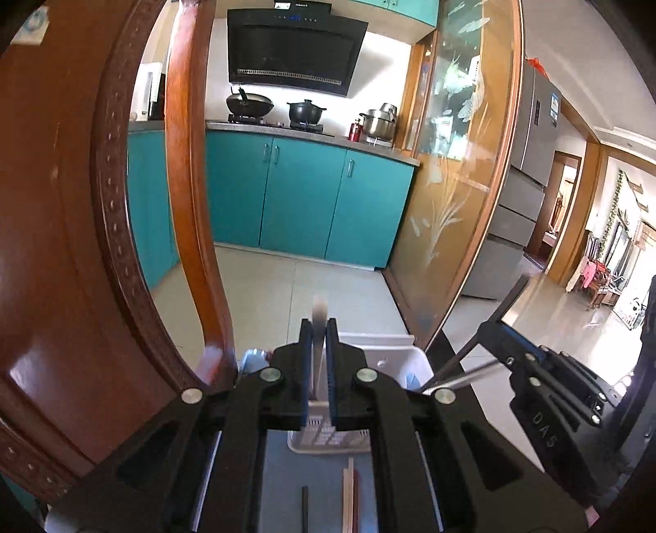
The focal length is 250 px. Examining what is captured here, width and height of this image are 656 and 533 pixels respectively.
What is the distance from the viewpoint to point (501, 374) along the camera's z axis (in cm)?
101.4

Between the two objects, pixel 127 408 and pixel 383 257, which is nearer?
pixel 127 408

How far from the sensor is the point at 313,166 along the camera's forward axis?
136.7 cm

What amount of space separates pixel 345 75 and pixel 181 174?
177.3 centimetres

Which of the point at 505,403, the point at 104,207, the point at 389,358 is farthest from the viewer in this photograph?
the point at 505,403

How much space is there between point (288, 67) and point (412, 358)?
1881 millimetres

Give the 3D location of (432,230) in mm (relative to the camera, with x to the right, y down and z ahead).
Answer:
(579, -172, 1166)

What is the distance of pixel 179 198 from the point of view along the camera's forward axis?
202 mm

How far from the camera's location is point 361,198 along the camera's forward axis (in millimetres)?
1459

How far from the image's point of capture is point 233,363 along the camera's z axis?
0.32 meters

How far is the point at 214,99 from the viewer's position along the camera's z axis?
5.011 feet

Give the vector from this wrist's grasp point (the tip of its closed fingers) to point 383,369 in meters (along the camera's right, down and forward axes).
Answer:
(0.077, 0.088, 0.139)

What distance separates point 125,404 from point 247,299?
3.682 ft

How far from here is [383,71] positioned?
4.950 feet

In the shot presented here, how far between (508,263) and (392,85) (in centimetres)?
163.9

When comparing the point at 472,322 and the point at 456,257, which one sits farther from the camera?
the point at 472,322

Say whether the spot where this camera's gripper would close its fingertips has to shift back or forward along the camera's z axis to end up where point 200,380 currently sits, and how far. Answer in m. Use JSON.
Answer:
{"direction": "forward", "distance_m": 0.088}

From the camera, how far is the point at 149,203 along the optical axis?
2.916 feet

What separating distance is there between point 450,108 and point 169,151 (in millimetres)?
1406

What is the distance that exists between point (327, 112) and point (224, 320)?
71.43 inches

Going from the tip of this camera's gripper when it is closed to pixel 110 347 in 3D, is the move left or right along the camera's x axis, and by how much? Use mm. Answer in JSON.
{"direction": "left", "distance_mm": 125}

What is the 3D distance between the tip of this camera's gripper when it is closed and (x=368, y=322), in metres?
1.17

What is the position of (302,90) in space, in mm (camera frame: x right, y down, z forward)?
(-109, -1278, 1530)

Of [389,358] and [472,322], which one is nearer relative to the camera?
[389,358]

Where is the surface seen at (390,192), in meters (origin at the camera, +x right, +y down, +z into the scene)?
(0.445, -0.436, 1.442)

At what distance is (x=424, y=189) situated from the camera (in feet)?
4.25

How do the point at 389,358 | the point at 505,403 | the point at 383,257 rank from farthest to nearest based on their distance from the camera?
the point at 383,257 → the point at 505,403 → the point at 389,358
